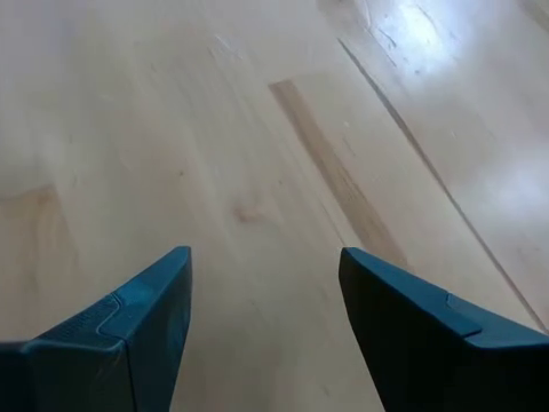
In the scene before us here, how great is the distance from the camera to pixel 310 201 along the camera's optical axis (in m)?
0.136

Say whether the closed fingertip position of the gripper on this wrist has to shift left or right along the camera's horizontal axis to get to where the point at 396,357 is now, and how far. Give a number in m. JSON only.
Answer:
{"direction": "right", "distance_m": 0.025}

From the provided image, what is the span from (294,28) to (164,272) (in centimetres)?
13.2

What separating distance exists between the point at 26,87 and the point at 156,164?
56 mm

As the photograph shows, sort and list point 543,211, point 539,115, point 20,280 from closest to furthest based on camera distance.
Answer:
point 20,280
point 543,211
point 539,115

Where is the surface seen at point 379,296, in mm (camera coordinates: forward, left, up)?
(87, -23, -21)

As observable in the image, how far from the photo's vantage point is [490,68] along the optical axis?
0.188 metres

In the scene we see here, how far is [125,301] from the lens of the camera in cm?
6.9

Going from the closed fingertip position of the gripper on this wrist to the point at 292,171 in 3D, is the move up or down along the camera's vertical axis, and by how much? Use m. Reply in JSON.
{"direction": "up", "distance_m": 0.031}

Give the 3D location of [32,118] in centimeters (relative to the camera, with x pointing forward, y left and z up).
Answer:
(12.3, 8.4, 3.0)

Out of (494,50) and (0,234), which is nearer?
(0,234)

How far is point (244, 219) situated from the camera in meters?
0.127

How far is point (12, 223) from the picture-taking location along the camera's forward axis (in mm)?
108

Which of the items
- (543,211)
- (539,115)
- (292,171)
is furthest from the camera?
(539,115)

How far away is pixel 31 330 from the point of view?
9.8 centimetres

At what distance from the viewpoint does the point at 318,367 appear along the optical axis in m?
0.114

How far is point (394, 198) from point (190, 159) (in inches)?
3.03

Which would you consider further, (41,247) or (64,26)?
(64,26)

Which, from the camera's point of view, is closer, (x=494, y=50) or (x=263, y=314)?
(x=263, y=314)

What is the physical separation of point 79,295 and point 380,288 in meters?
0.083

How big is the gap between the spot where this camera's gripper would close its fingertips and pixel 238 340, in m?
0.025

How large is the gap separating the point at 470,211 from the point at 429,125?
0.040 metres

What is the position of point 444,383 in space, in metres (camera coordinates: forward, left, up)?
(0.067, -0.029, -0.031)

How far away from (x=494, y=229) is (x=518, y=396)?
0.110 metres

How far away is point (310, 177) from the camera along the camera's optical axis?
140mm

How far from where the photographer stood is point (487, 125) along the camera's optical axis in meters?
0.172

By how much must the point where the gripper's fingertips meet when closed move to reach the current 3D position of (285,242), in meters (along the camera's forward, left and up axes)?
(0.018, -0.003, 0.006)
